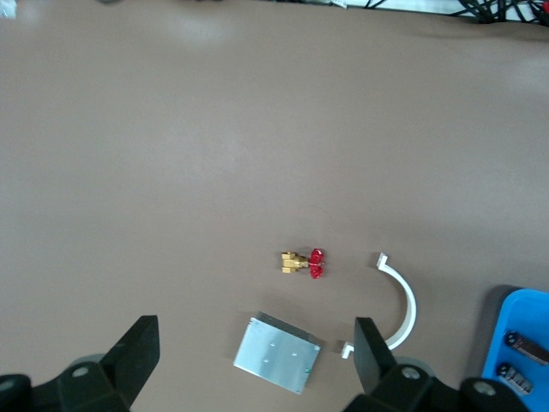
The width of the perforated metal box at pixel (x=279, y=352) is 0.13m.
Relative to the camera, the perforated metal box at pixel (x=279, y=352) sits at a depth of 0.59m.
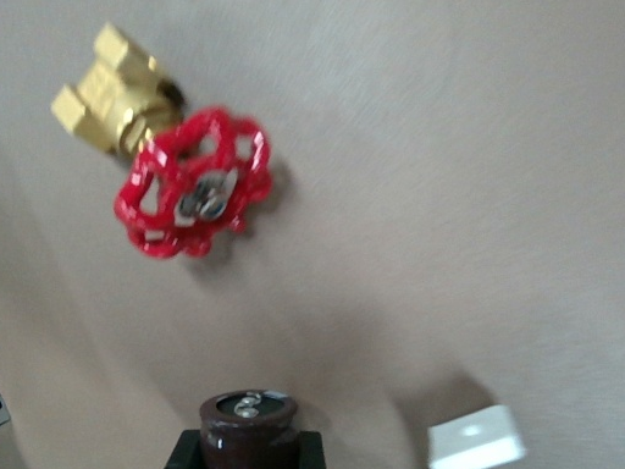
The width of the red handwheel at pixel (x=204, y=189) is 0.05m.
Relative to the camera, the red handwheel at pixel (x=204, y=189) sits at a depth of 0.13m.
